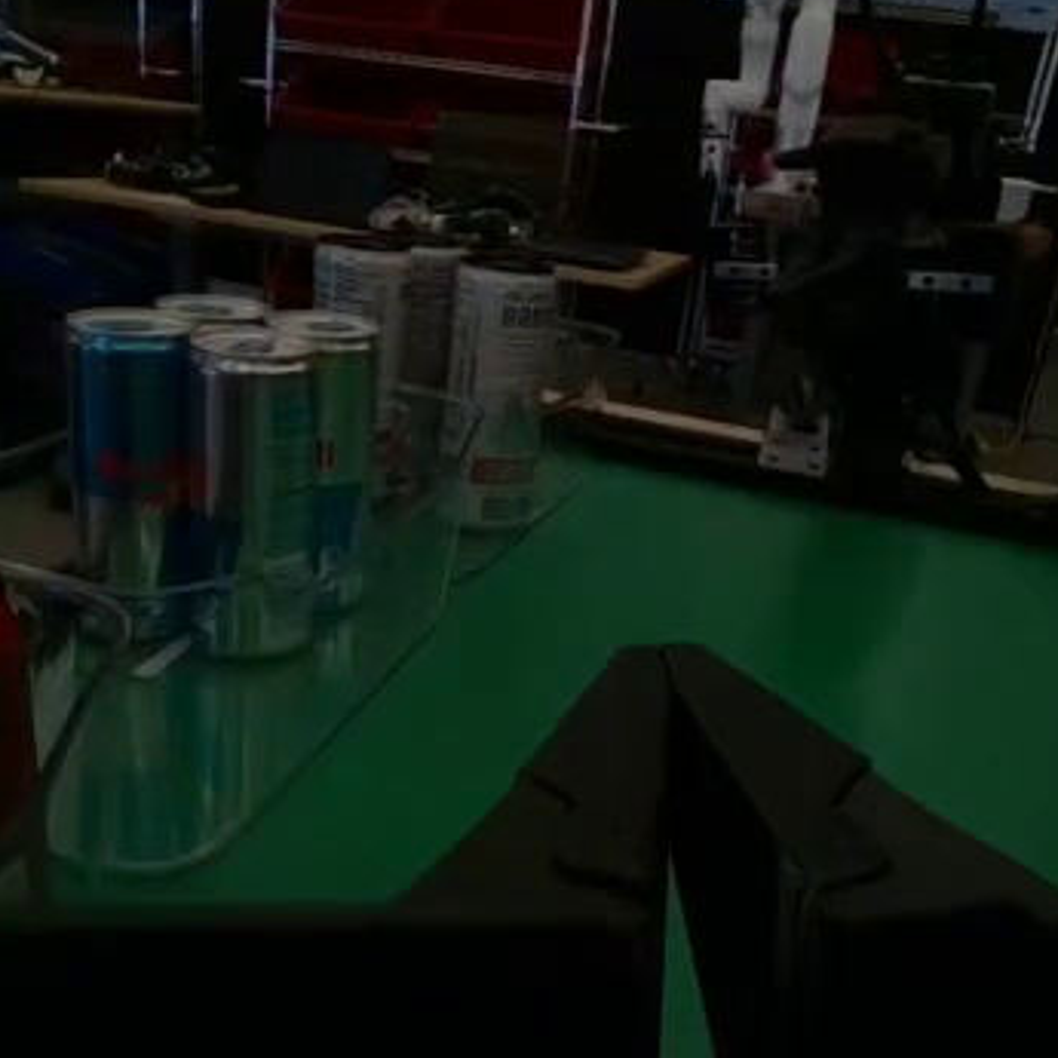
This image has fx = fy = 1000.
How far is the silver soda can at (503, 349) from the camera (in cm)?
58.0
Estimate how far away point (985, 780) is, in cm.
42.2
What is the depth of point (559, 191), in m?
3.043
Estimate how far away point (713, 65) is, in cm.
327.8
